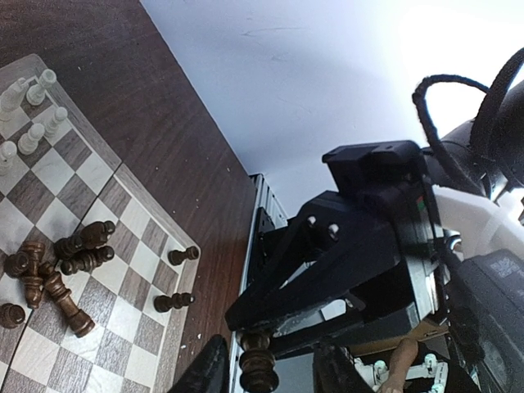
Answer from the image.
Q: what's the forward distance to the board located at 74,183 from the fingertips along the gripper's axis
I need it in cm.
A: 11.1 cm
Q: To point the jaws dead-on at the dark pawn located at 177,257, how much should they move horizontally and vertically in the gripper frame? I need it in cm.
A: left 9.7 cm and down 7.3 cm
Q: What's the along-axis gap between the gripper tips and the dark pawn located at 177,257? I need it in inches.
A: 6.2 in
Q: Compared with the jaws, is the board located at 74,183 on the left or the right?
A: left
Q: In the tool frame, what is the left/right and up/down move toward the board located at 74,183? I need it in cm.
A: left 16.1 cm and up 2.5 cm
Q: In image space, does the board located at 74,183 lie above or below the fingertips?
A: above
